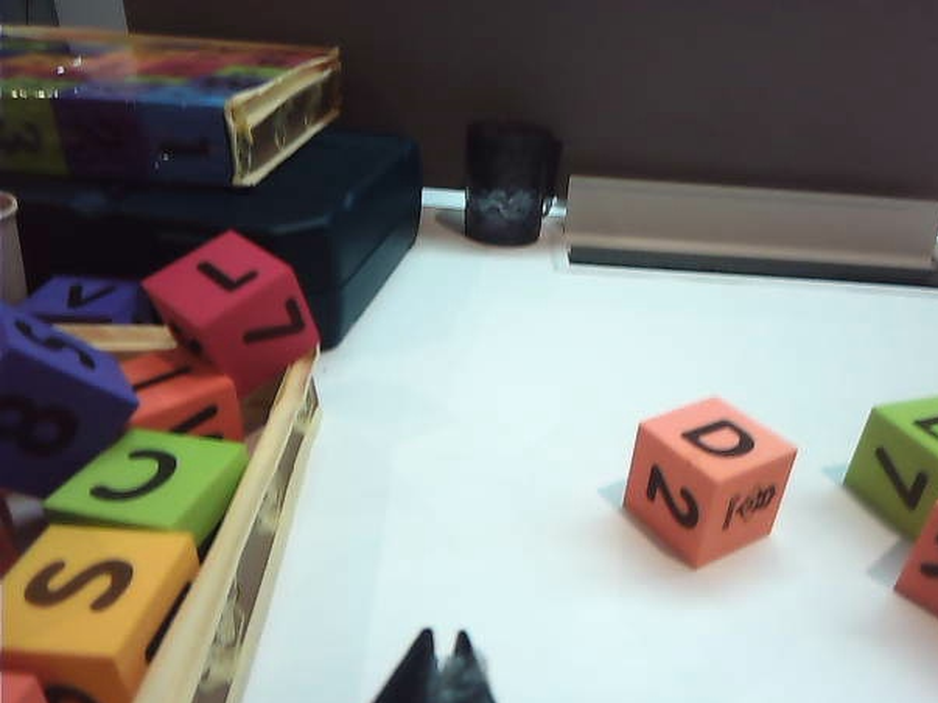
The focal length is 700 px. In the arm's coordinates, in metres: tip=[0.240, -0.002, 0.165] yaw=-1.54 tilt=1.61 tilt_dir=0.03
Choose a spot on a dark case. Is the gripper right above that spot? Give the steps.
Dark case: pixel (297, 204)
Where the gripper would land: below the image
Error right in the image ≈ -0.126 m
Error up in the image ≈ 0.375 m
Image right, in the arm's axes = (cos(yaw), sin(yaw)) = (cos(-1.54), sin(-1.54)) = (0.031, -1.000)
Image up, in the arm's axes = (-sin(yaw), cos(yaw)) = (1.000, 0.031)
Move = error right * image right + error up * image up = -0.126 * (0.031, -1.000) + 0.375 * (1.000, 0.031) = (0.371, 0.138) m
New position = tip + move = (0.240, -0.002) + (0.371, 0.138) = (0.611, 0.136) m
Length of the move = sqrt(0.371^2 + 0.138^2) = 0.396 m
Lined up (within 0.02 m)? 0.396 >= 0.02, so no
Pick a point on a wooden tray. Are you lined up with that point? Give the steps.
Wooden tray: pixel (235, 577)
Where the gripper would land: below the image
Error right in the image ≈ -0.084 m
Error up in the image ≈ 0.122 m
Image right, in the arm's axes = (cos(yaw), sin(yaw)) = (cos(-1.54), sin(-1.54)) = (0.031, -1.000)
Image up, in the arm's axes = (-sin(yaw), cos(yaw)) = (1.000, 0.031)
Move = error right * image right + error up * image up = -0.084 * (0.031, -1.000) + 0.122 * (1.000, 0.031) = (0.119, 0.088) m
New position = tip + move = (0.240, -0.002) + (0.119, 0.088) = (0.359, 0.086) m
Length of the move = sqrt(0.119^2 + 0.088^2) = 0.148 m
Lined up (within 0.02 m)? 0.148 >= 0.02, so no
